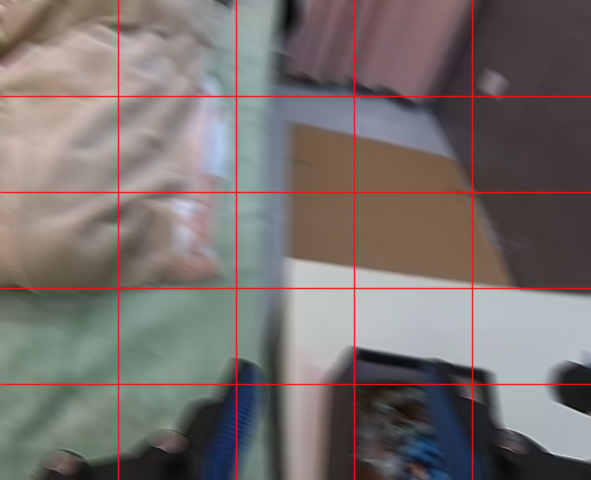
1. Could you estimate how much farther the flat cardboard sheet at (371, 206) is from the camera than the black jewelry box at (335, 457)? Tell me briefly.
94 cm, approximately.
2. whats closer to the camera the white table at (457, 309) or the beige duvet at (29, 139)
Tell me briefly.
Closer: the beige duvet
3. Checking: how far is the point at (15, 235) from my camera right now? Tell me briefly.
Maybe 21 cm.
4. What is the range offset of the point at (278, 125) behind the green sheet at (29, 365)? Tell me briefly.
112 cm, approximately.
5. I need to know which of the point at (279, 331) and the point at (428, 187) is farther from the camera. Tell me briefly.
The point at (428, 187) is farther.
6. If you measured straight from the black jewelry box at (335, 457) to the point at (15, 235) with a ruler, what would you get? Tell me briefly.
26 cm or so.
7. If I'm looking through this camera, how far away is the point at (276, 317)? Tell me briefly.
Somewhere near 32 cm.
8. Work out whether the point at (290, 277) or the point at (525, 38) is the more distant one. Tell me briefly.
It would be the point at (525, 38).
